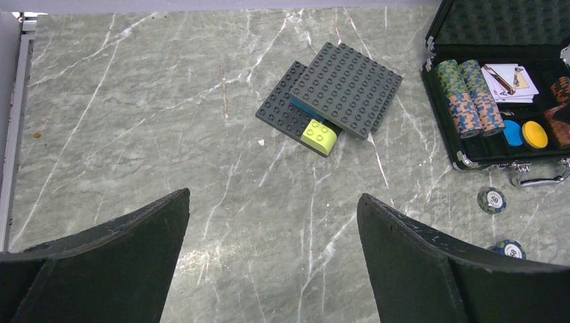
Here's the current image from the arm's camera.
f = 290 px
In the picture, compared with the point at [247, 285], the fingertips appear higher.
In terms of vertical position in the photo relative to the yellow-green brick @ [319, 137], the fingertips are further down.
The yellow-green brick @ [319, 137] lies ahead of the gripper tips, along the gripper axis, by 21.8 cm.
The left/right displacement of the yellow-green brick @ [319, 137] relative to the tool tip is 5.6 cm to the right.
